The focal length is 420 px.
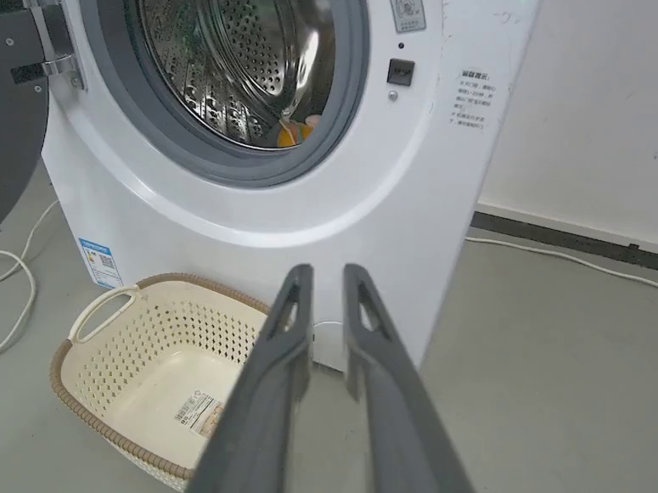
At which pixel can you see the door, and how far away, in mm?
(4, 147), 470 mm

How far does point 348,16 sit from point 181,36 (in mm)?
497

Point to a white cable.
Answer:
[4,273]

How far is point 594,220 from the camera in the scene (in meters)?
0.919

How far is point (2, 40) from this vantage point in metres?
0.431

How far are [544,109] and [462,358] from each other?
522mm

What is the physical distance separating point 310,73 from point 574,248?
70.8 centimetres

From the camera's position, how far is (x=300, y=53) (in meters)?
0.796

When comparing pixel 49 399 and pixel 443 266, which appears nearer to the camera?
pixel 443 266

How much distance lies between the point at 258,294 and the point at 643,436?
62.9 cm

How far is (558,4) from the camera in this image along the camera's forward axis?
0.746 m

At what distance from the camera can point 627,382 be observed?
2.323 ft

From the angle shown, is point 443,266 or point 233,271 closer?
point 443,266

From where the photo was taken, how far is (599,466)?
59.1 cm

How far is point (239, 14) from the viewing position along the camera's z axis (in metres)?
0.791

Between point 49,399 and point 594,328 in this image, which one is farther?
point 594,328

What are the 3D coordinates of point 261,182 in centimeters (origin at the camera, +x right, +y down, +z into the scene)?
(-8.4, -8.0, 51.6)

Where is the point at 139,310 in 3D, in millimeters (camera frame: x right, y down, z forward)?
(-287, 96, 618)

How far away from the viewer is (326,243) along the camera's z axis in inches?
20.08
